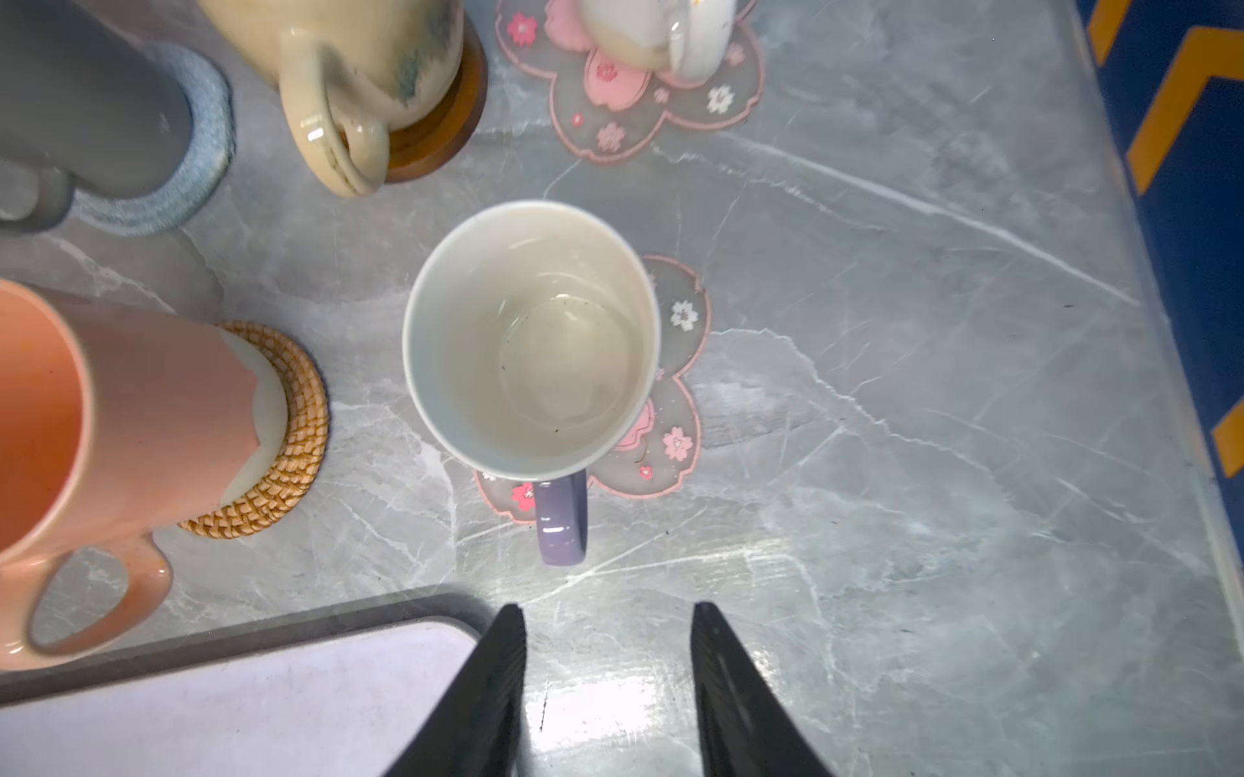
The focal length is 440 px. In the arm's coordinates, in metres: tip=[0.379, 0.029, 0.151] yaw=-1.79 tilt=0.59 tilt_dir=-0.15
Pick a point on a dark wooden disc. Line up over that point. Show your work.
Dark wooden disc: at (464, 101)
Going straight down, the gripper lands at: (622, 518)
Error right in the picture ≈ -0.087 m
Error up in the picture ≈ 0.206 m
Picture right, in the arm's axes = (cos(yaw), sin(yaw)) = (cos(-1.79), sin(-1.79)) = (-0.217, -0.976)
Picture up, in the arm's axes = (-sin(yaw), cos(yaw)) = (0.976, -0.217)
Move = error right × picture right + error up × picture up = -0.087 × (-0.217, -0.976) + 0.206 × (0.976, -0.217) = (0.220, 0.040) m
New position = tip + move = (0.379, 0.029) + (0.220, 0.040) = (0.599, 0.069) m
Length of the move = √(0.220² + 0.040²) = 0.224 m
Lined up already (within 0.02 m)? 0.224 ≥ 0.02, so no
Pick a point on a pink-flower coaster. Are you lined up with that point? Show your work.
Pink-flower coaster: at (626, 127)
Going straight down, the gripper lands at: (622, 518)
Error right in the picture ≈ 0.001 m
Error up in the picture ≈ 0.198 m
Picture right, in the arm's axes = (cos(yaw), sin(yaw)) = (cos(-1.79), sin(-1.79)) = (-0.217, -0.976)
Picture up, in the arm's axes = (-sin(yaw), cos(yaw)) = (0.976, -0.217)
Move = error right × picture right + error up × picture up = 0.001 × (-0.217, -0.976) + 0.198 × (0.976, -0.217) = (0.193, -0.044) m
New position = tip + move = (0.379, 0.029) + (0.193, -0.044) = (0.572, -0.015) m
Length of the move = √(0.193² + (-0.044)²) = 0.198 m
Lined up (within 0.02 m)? 0.198 ≥ 0.02, so no
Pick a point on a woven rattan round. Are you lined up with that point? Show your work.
Woven rattan round: at (299, 432)
Going straight down, the gripper lands at: (622, 518)
Error right in the picture ≈ -0.172 m
Error up in the picture ≈ 0.040 m
Picture right, in the arm's axes = (cos(yaw), sin(yaw)) = (cos(-1.79), sin(-1.79)) = (-0.217, -0.976)
Picture up, in the arm's axes = (-sin(yaw), cos(yaw)) = (0.976, -0.217)
Move = error right × picture right + error up × picture up = -0.172 × (-0.217, -0.976) + 0.040 × (0.976, -0.217) = (0.076, 0.159) m
New position = tip + move = (0.379, 0.029) + (0.076, 0.159) = (0.455, 0.188) m
Length of the move = √(0.076² + 0.159²) = 0.176 m
Lined up (within 0.02 m)? 0.176 ≥ 0.02, so no
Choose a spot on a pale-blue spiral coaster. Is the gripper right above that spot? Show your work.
Pale-blue spiral coaster: at (208, 134)
Going straight down, the gripper lands at: (622, 518)
Error right in the picture ≈ -0.235 m
Error up in the picture ≈ 0.195 m
Picture right, in the arm's axes = (cos(yaw), sin(yaw)) = (cos(-1.79), sin(-1.79)) = (-0.217, -0.976)
Picture up, in the arm's axes = (-sin(yaw), cos(yaw)) = (0.976, -0.217)
Move = error right × picture right + error up × picture up = -0.235 × (-0.217, -0.976) + 0.195 × (0.976, -0.217) = (0.241, 0.187) m
New position = tip + move = (0.379, 0.029) + (0.241, 0.187) = (0.620, 0.216) m
Length of the move = √(0.241² + 0.187²) = 0.305 m
Lined up (within 0.02 m)? 0.305 ≥ 0.02, so no
